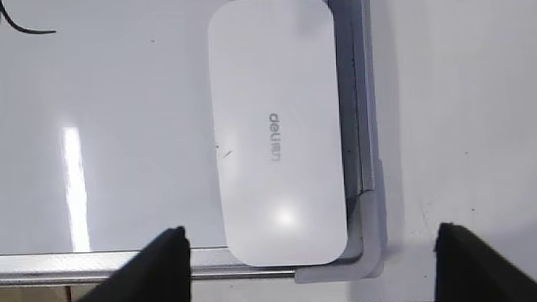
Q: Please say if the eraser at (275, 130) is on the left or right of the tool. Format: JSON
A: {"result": "left"}
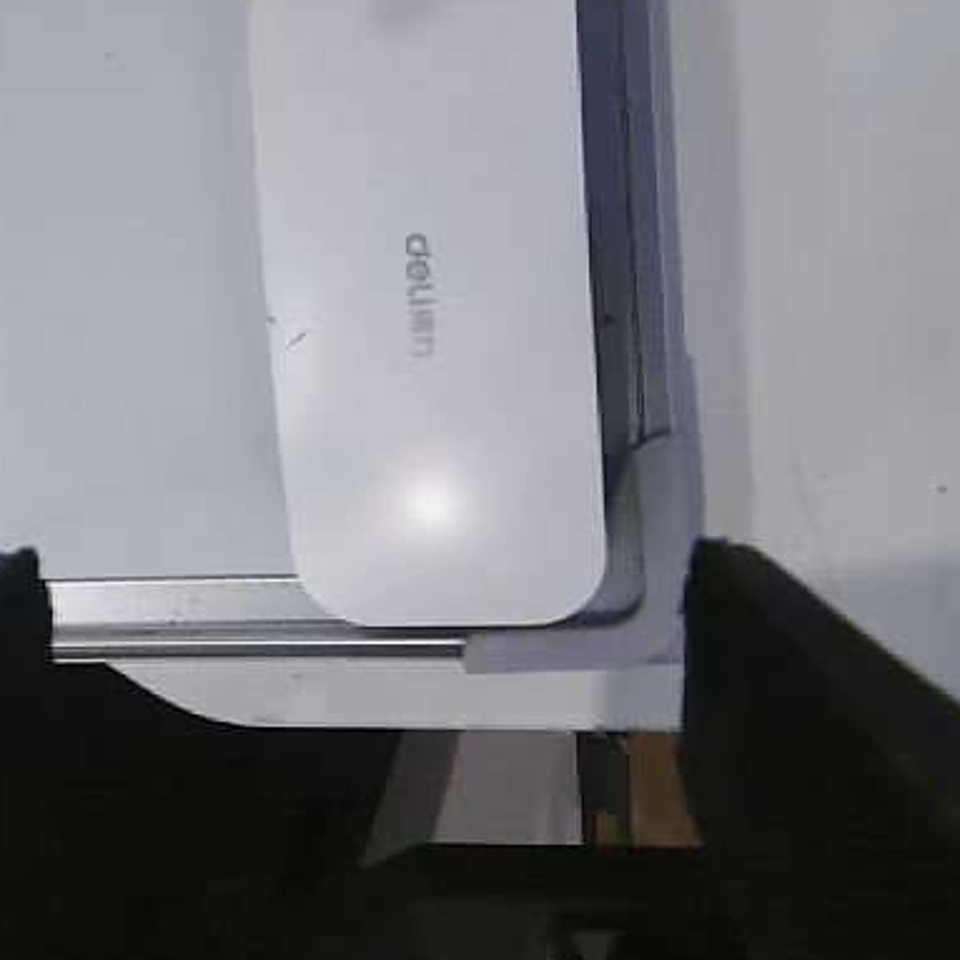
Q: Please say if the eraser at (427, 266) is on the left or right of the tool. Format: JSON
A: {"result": "right"}
